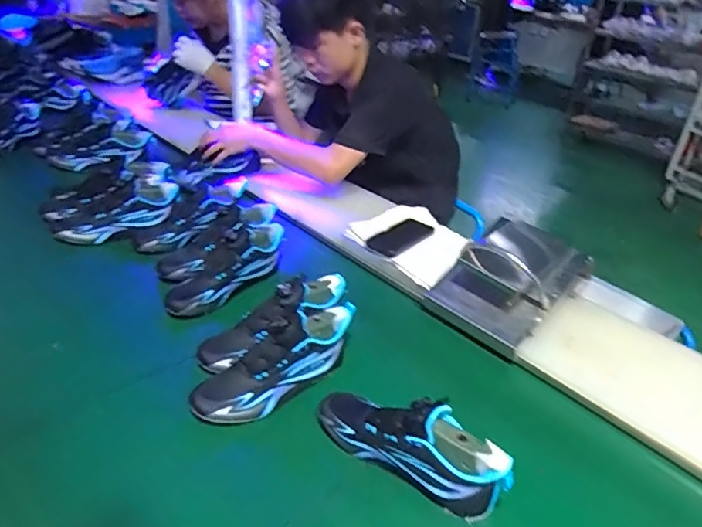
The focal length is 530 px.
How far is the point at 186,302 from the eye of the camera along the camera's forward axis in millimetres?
1016

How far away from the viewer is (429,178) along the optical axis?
1.513m

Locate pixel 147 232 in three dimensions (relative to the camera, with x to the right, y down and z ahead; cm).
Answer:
(-47.8, -7.2, 125.5)

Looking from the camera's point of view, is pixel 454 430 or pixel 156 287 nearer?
pixel 454 430

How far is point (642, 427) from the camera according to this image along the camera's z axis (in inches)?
35.31

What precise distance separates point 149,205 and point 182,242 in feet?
0.495

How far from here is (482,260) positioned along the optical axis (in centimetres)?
101.4

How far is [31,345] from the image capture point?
991 mm

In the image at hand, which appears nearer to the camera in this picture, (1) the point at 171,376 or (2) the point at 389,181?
(1) the point at 171,376

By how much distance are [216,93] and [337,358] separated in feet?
4.946

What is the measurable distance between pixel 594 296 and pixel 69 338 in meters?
1.189

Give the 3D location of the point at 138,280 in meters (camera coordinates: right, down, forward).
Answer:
(-0.459, 0.036, 1.156)

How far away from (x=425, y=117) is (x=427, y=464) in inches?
39.48

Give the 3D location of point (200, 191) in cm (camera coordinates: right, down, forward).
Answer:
(-36.0, -17.3, 128.0)

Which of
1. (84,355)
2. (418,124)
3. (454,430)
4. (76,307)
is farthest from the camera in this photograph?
(418,124)

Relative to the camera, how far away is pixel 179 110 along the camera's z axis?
2096mm

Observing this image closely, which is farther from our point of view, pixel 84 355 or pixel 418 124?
pixel 418 124

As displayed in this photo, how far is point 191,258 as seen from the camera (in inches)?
44.09

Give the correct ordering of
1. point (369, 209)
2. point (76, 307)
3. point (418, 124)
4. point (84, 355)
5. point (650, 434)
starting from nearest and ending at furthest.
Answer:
point (650, 434), point (84, 355), point (76, 307), point (418, 124), point (369, 209)

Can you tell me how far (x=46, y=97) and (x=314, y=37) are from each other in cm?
137.2

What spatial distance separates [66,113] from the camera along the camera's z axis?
6.668 ft

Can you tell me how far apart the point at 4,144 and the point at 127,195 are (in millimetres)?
825

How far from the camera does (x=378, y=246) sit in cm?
117.6
